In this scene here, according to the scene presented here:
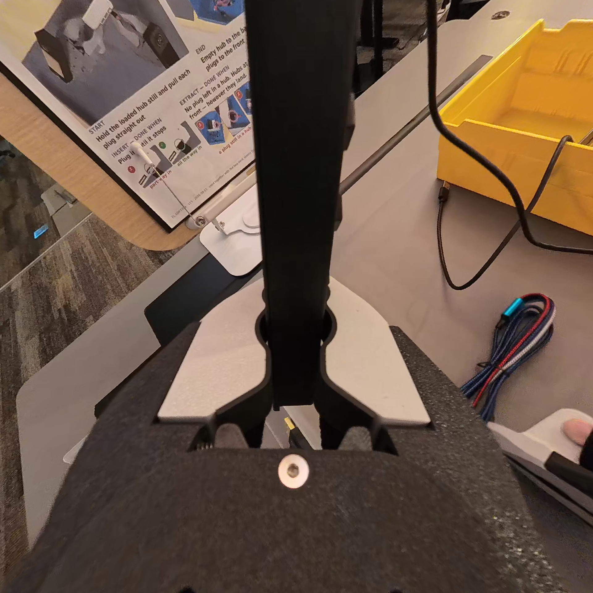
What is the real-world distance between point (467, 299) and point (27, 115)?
0.480 meters

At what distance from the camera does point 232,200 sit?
12.02 inches

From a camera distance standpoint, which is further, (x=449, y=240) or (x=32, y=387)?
(x=32, y=387)

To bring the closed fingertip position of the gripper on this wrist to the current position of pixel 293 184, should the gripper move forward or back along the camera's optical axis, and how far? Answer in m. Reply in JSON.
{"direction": "back", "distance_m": 0.083}

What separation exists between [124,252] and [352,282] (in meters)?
1.982

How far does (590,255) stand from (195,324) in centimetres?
43.0

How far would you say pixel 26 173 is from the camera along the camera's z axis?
321.9cm

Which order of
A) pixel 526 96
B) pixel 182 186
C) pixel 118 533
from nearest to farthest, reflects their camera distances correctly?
pixel 118 533 < pixel 182 186 < pixel 526 96

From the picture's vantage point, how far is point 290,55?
0.047 metres

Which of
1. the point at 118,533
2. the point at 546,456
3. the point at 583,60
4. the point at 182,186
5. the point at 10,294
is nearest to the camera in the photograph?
the point at 118,533

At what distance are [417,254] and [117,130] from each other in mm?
378

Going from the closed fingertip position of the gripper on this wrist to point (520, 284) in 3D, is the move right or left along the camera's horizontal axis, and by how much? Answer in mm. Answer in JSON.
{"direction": "right", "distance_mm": 269}

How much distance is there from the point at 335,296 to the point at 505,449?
0.741ft

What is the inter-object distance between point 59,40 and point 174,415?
32.7 centimetres

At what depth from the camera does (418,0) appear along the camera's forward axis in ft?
6.912

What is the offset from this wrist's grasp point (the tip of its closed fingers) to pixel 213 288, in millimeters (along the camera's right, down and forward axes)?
(-144, -6, 290)

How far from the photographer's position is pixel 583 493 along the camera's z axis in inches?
6.35

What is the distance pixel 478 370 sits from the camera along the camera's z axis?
27.2 centimetres

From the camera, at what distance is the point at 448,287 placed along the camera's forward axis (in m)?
0.320

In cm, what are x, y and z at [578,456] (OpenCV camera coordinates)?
(20.4, 11.6, 18.1)

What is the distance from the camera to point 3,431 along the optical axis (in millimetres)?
1401

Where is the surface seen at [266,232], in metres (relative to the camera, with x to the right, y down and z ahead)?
(-0.008, -0.018, 0.069)

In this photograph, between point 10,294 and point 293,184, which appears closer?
point 293,184

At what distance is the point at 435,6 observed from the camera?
0.518ft

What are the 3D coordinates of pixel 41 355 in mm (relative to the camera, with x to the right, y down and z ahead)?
(-1626, 373, 1586)

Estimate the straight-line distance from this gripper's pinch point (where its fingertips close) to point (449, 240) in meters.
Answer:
0.304

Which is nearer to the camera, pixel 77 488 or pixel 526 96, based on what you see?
pixel 77 488
